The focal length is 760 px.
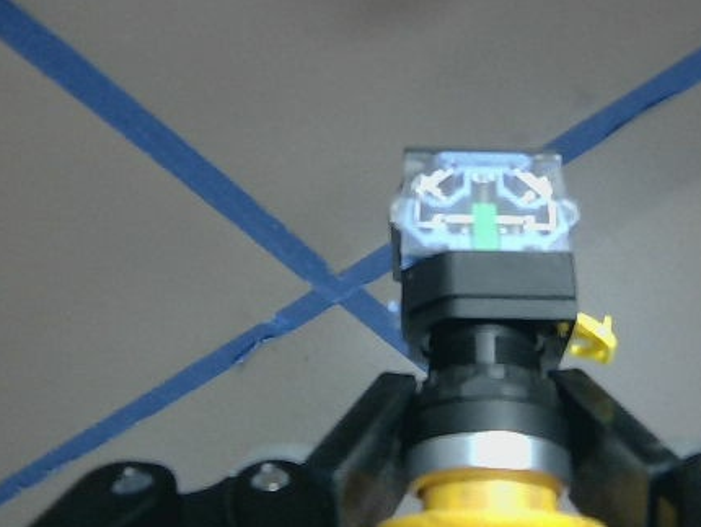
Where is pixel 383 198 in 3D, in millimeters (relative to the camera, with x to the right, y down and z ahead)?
(9, -18, 214)

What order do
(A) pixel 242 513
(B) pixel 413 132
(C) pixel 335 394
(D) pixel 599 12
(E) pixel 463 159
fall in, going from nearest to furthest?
(A) pixel 242 513 → (E) pixel 463 159 → (D) pixel 599 12 → (B) pixel 413 132 → (C) pixel 335 394

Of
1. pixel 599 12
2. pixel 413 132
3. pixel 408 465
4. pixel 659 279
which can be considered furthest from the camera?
pixel 659 279

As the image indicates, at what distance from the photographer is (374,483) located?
0.118 m

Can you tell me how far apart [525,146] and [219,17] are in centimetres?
8.7

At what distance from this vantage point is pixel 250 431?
28.3cm

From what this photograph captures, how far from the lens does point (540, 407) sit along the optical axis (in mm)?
131

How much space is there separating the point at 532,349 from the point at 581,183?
8.9 cm

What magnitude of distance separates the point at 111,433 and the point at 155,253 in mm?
86

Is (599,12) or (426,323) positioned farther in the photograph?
(599,12)

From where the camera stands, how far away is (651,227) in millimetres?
229

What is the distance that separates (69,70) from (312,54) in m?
0.057

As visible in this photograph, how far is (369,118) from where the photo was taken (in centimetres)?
19.6

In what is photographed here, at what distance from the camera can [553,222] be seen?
14.8 cm

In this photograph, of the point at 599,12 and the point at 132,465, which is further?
the point at 599,12

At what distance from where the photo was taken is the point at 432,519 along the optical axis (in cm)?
12.4

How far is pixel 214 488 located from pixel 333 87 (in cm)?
10.9

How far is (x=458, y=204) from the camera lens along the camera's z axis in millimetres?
152

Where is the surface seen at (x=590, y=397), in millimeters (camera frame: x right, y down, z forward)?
(43, 24, 134)

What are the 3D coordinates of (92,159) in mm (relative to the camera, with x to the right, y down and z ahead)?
(-65, -27, 200)

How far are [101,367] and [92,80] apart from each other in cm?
10.4

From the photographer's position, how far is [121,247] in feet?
0.724

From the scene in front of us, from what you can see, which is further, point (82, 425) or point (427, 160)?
point (82, 425)
